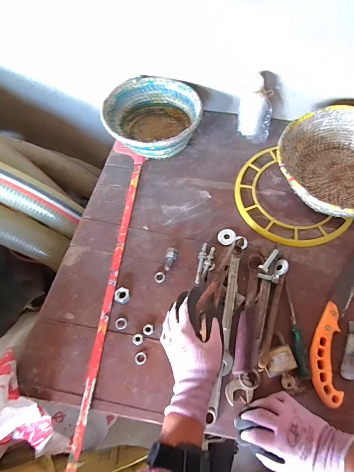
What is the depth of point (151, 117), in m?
0.606
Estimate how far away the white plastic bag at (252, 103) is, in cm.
64.3
